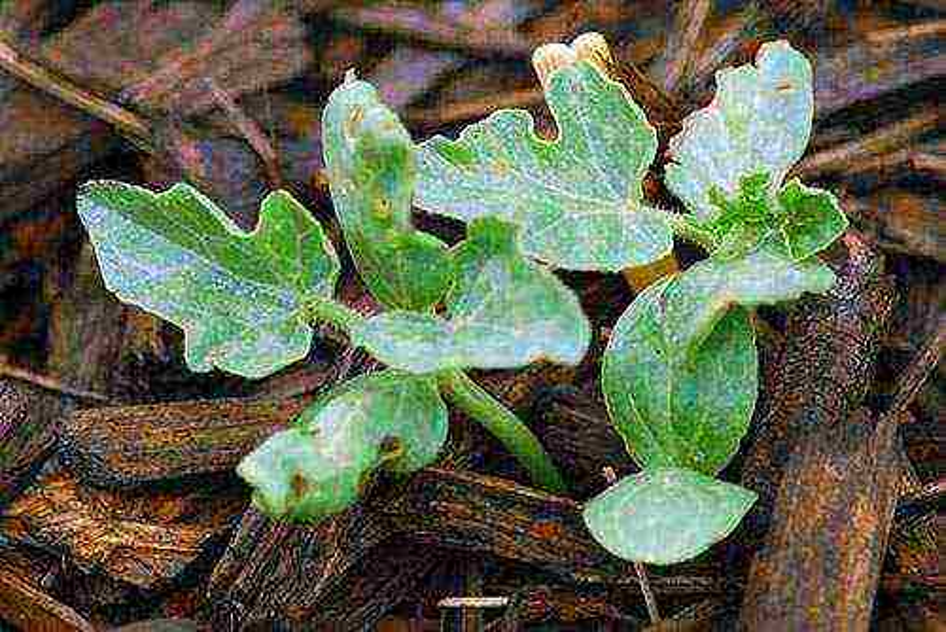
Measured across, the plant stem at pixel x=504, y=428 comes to 0.5 centimetres.
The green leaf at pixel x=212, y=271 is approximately 3.4 centimetres in width.
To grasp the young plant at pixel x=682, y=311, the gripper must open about 7.7 centimetres.
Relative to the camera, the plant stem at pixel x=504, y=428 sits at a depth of 42.1 centimetres.
